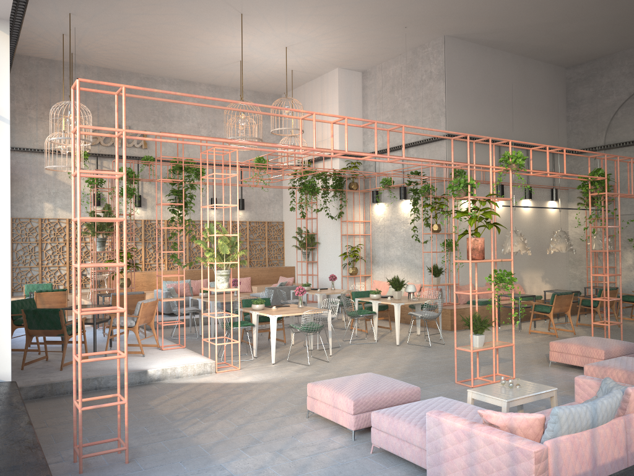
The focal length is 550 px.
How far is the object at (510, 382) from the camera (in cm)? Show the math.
Edges: (500, 383), (521, 385)
Physical size: about 23.0 cm
Apparent size = sqrt((521 - 500)^2 + (385 - 383)^2) = 21 px
Distance = focal length * physical size / apparent size = 550 * 23.0 / 21 = 602.4 cm
